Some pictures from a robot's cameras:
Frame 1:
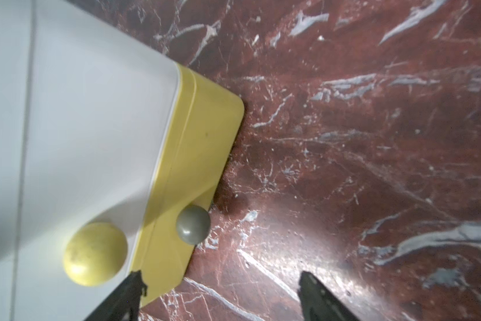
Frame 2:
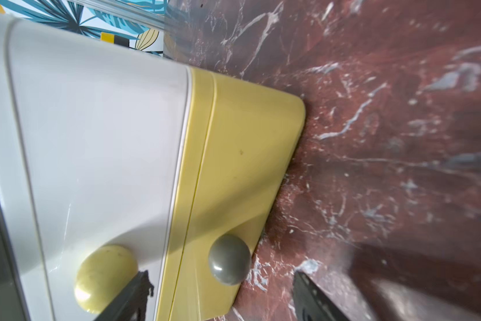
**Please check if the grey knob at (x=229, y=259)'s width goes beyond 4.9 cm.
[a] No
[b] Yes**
[a]

